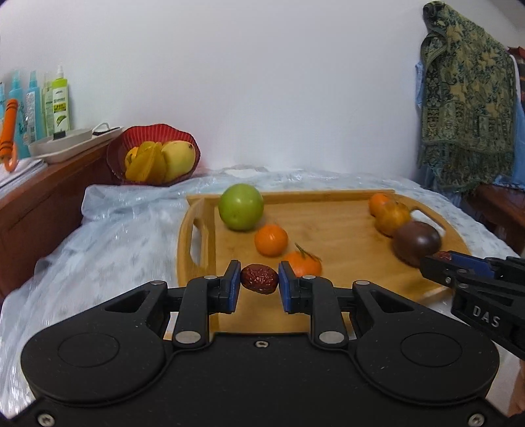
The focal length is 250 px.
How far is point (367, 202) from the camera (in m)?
0.414
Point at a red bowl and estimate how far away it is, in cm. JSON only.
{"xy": [135, 135], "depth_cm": 54.6}
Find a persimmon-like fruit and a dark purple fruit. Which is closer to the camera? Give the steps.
Persimmon-like fruit: pixel (270, 239), depth ≈ 26.5 cm
Dark purple fruit: pixel (258, 278), depth ≈ 13.8 cm
Compare the depths: 13.8 < 26.5
Closer to the camera: dark purple fruit
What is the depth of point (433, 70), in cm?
55.6
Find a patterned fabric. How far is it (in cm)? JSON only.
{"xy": [456, 146], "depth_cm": 55.5}
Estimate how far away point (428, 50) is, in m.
0.528
